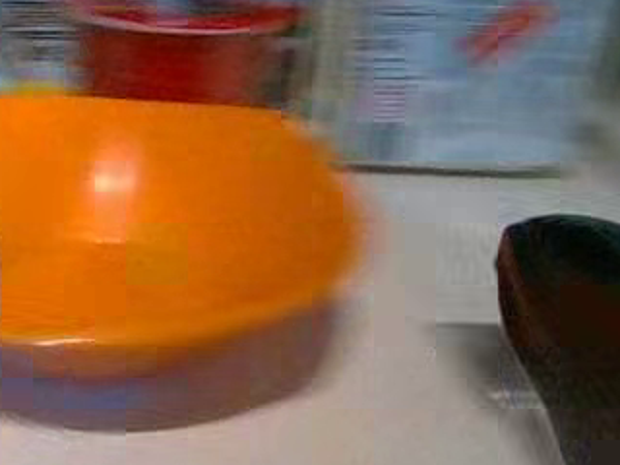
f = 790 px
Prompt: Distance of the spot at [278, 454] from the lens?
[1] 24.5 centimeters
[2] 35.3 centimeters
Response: [1] 24.5 centimeters

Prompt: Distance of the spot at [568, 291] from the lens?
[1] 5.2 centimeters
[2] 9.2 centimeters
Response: [2] 9.2 centimeters

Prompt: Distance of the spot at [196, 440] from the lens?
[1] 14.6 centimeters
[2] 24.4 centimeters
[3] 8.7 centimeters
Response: [2] 24.4 centimeters

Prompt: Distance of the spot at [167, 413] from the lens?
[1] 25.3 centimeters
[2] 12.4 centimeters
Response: [1] 25.3 centimeters

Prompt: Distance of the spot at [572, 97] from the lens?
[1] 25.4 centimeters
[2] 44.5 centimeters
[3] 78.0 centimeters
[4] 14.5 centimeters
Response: [2] 44.5 centimeters

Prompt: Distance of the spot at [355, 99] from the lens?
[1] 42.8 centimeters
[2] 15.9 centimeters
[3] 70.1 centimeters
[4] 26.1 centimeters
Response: [1] 42.8 centimeters

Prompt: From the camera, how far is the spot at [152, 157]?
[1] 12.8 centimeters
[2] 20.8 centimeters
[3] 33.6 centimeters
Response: [3] 33.6 centimeters

